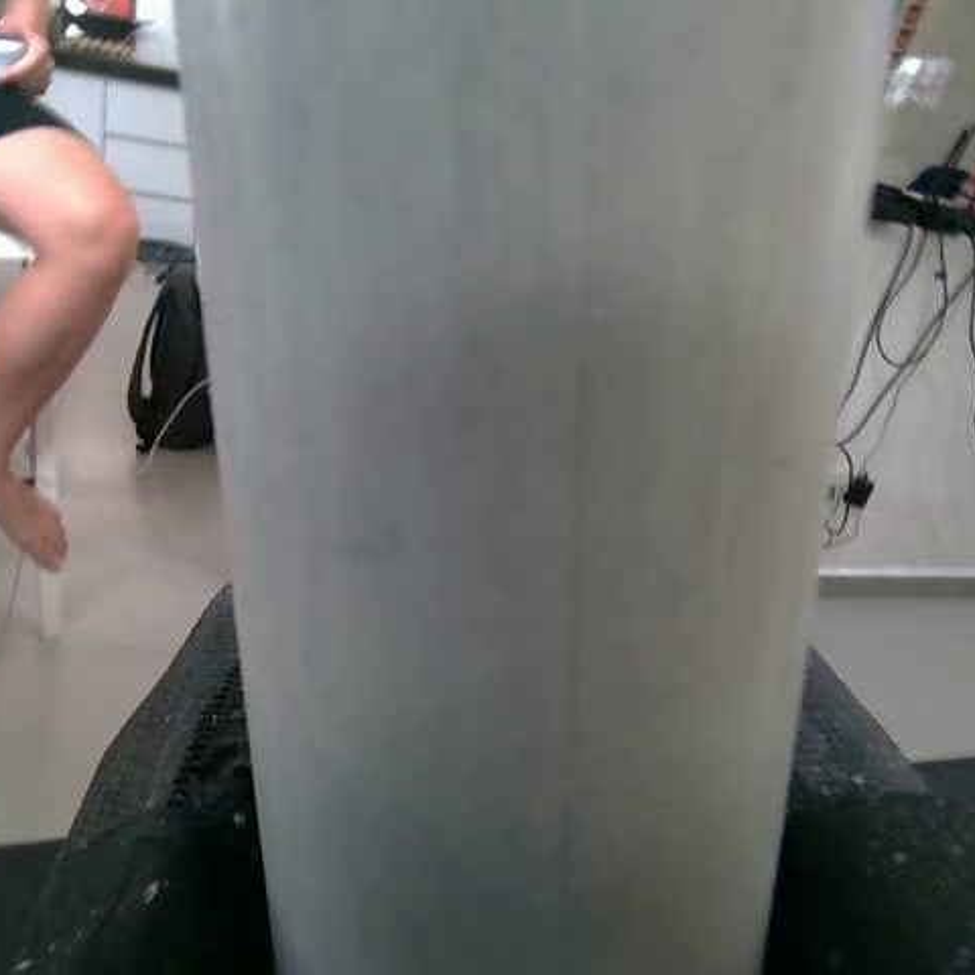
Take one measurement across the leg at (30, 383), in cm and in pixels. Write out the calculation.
Physical span ≈ 52.2 cm
Endpoints: (19, 545), (50, 128)
Apparent span = √((50 - 19)² + (545 - 128)²) = 418 px
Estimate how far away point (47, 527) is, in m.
1.102
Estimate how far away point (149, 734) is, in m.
0.065
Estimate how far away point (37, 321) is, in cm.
96.3
